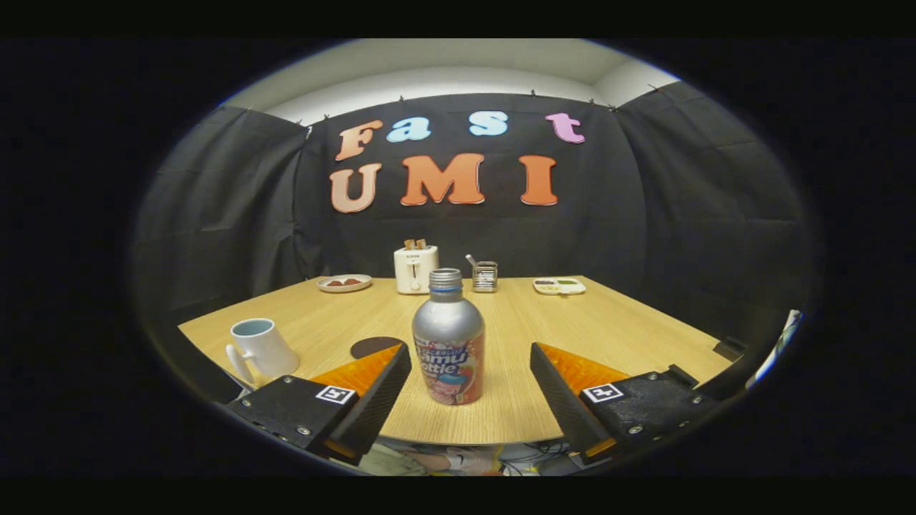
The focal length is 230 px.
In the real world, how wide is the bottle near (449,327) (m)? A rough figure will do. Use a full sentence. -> To fit around the bottle near (449,327), the fingers should spread 0.07 m.
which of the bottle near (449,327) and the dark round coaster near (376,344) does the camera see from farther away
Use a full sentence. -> Comparing the dark round coaster near (376,344) and the bottle near (449,327), the more distant object is the dark round coaster.
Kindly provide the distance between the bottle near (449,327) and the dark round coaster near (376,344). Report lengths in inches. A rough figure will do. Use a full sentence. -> The distance from the bottle near (449,327) to the dark round coaster near (376,344) is 10 in.
